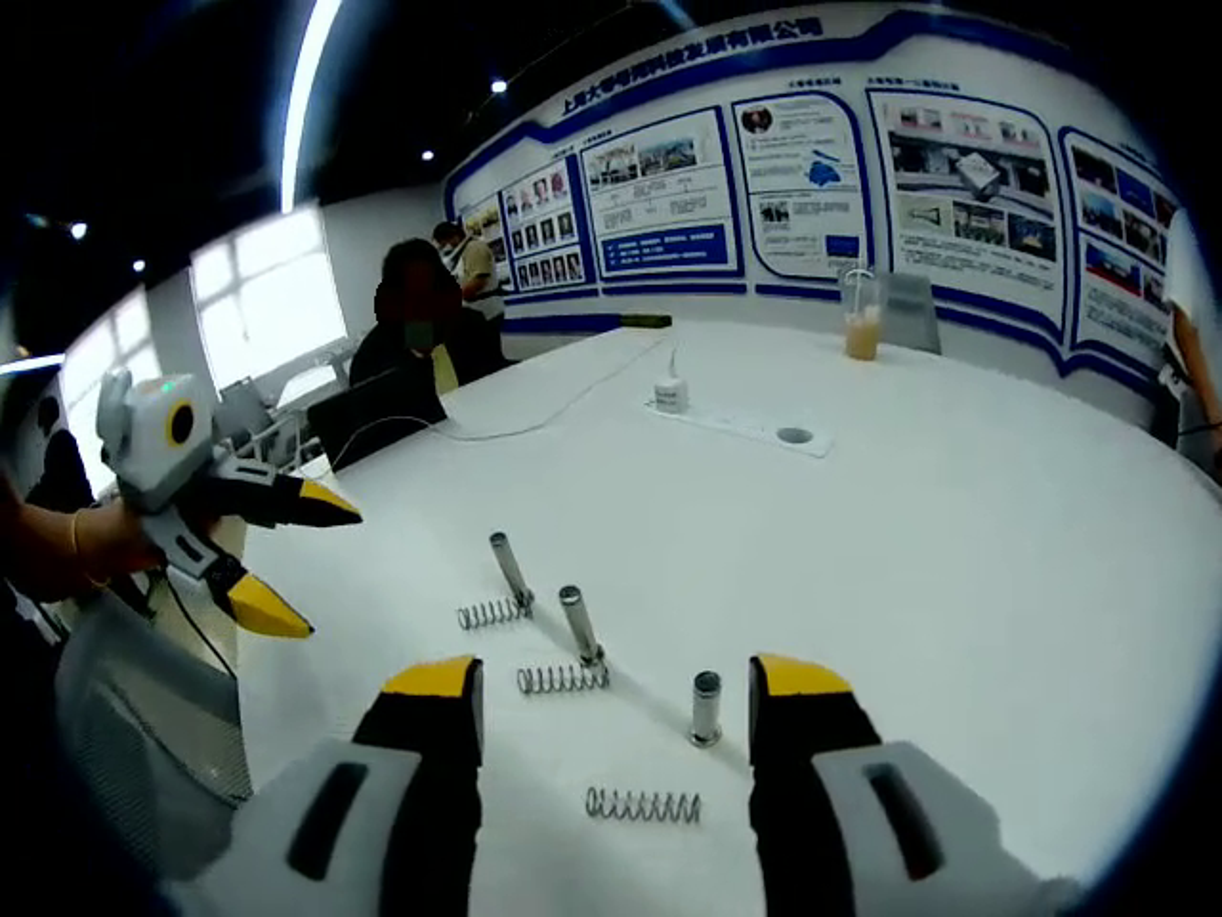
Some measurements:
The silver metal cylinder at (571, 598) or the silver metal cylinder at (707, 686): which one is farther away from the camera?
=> the silver metal cylinder at (571, 598)
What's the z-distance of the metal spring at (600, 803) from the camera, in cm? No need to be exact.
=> 14 cm
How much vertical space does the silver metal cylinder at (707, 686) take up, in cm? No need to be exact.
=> 6 cm
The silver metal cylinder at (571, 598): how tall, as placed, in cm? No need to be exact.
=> 6 cm
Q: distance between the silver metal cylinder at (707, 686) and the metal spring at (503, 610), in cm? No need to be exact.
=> 17 cm
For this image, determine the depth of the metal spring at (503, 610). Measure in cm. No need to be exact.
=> 26 cm
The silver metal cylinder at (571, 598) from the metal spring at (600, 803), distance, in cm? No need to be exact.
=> 11 cm
